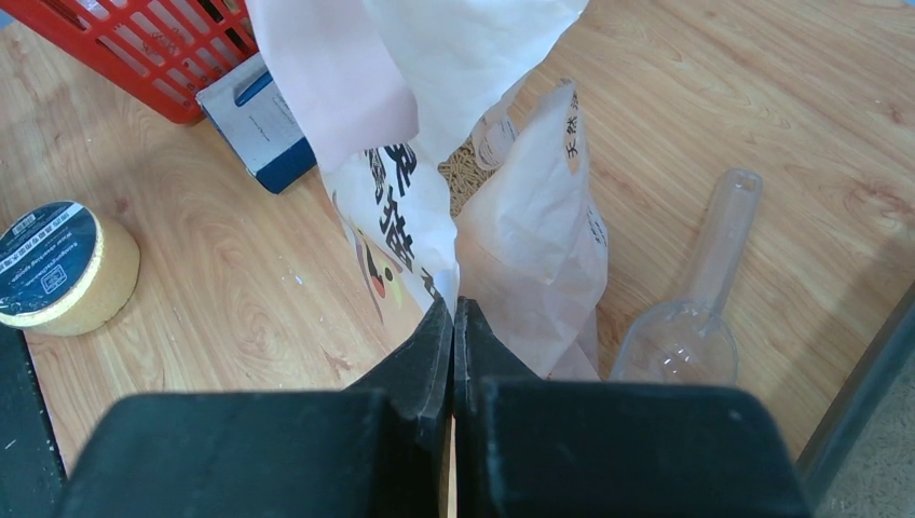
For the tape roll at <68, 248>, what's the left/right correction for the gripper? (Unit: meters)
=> Left: 0.291 m
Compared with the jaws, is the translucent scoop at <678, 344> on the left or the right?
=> Right
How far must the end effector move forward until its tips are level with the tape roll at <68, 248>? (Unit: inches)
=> 5.8 in
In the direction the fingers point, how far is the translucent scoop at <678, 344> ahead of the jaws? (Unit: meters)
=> 0.060 m
